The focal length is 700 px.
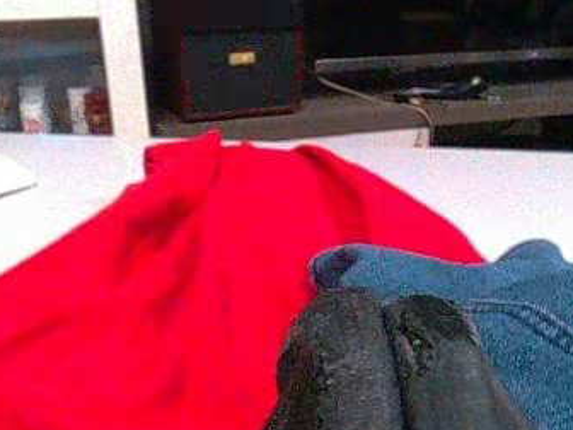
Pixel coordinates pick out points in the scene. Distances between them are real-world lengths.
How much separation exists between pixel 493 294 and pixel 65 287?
248mm

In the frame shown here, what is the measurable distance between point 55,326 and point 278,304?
4.41 inches

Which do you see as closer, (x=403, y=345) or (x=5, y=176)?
(x=403, y=345)

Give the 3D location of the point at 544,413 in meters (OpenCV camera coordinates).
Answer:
(0.067, 0.051, 0.173)

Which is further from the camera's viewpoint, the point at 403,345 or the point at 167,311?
the point at 167,311

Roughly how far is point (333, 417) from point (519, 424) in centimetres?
1.8

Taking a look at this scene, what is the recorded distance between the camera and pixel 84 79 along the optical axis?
4.168ft

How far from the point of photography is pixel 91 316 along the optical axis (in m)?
0.36

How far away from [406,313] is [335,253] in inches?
9.89

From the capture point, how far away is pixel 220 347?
315 mm

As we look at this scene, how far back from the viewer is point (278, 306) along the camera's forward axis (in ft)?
1.16

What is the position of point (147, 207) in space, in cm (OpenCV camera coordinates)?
(-8.9, -0.4, 45.8)

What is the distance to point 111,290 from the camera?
382mm

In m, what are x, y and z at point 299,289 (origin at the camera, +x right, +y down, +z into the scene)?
(0.007, 0.040, 0.370)

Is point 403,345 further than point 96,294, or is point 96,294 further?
point 96,294

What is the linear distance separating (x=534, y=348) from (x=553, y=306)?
0.02 m

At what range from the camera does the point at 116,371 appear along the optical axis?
309 millimetres

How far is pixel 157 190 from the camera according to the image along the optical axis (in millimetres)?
474

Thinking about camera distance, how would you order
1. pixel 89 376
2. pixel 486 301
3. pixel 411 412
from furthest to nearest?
pixel 89 376 > pixel 486 301 > pixel 411 412

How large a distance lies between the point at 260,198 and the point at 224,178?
0.03 meters

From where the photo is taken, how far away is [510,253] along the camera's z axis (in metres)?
0.38

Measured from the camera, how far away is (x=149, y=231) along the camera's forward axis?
0.45m

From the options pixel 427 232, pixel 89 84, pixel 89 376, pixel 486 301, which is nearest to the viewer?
pixel 486 301
